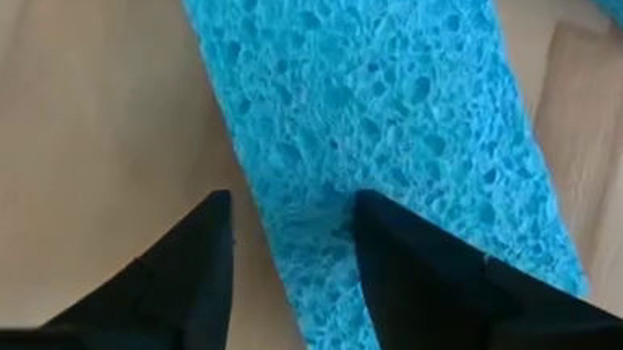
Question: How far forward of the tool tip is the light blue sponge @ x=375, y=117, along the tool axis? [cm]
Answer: about 0.7 cm

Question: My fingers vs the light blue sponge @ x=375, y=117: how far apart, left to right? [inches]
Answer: right: 0.6 in

